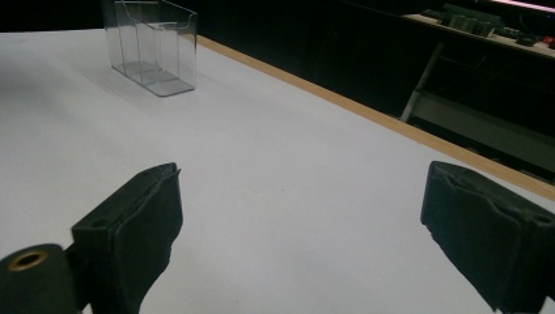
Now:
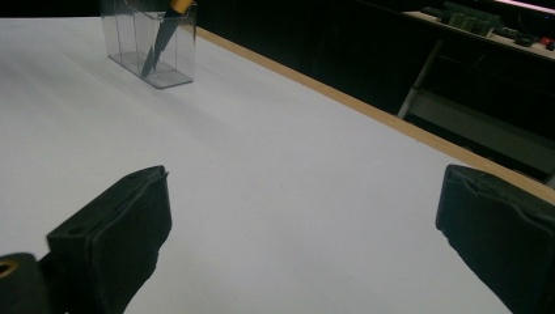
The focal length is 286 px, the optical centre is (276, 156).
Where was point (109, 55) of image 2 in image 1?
[113, 66]
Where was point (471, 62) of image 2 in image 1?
[474, 63]
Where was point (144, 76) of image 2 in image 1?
[147, 85]
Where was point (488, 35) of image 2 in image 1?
[489, 36]
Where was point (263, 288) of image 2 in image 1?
[265, 291]
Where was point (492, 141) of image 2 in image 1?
[498, 142]
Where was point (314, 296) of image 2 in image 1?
[316, 298]
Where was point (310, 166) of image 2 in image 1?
[311, 170]
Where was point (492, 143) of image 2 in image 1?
[498, 143]
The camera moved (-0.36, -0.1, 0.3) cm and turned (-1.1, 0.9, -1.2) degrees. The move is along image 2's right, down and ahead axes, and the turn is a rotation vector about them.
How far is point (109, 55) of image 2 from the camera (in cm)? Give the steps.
Same point in image 1: (113, 66)
Lens distortion: small
Without the rotation = (113, 66) rotated by (1.1, -0.9, 1.2) degrees = (108, 56)
Shift in x = 108 - 109 = -1 px, too small to triangulate
Depth ≈ 40.3 cm
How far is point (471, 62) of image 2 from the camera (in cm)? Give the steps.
Same point in image 1: (474, 63)
Lens distortion: small
Without the rotation = (474, 63) rotated by (1.1, -0.9, 1.2) degrees = (471, 62)
Shift in x = 471 - 471 = 0 px, too small to triangulate
Depth ≈ 147.4 cm
